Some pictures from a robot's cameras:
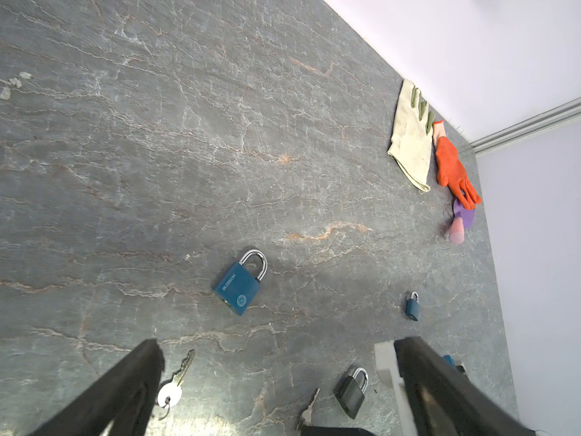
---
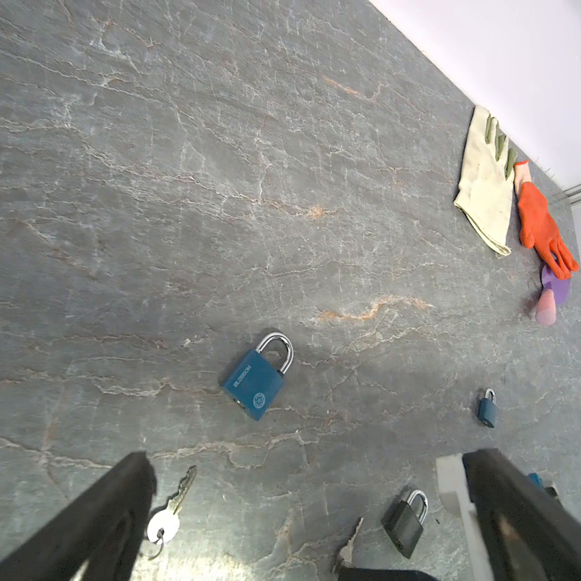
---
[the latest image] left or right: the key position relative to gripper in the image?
Left

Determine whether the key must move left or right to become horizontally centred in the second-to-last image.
Right

